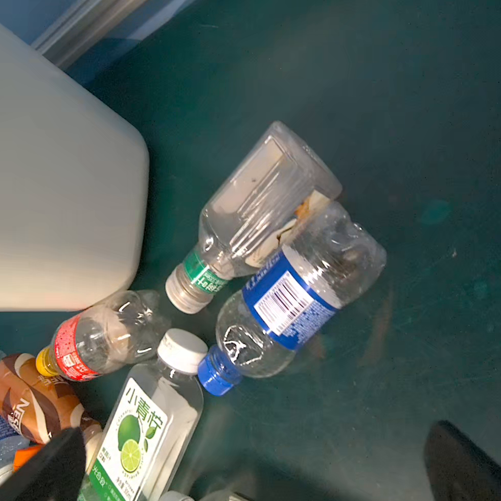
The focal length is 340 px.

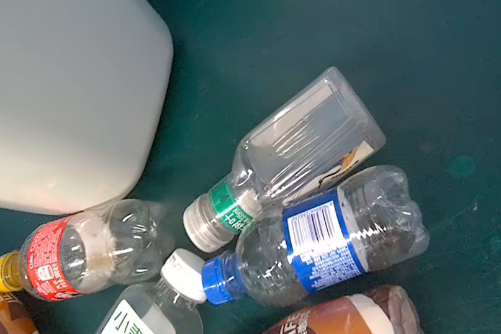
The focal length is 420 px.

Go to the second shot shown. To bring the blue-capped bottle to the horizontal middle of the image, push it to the left.
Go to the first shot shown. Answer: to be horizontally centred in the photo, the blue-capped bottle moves left.
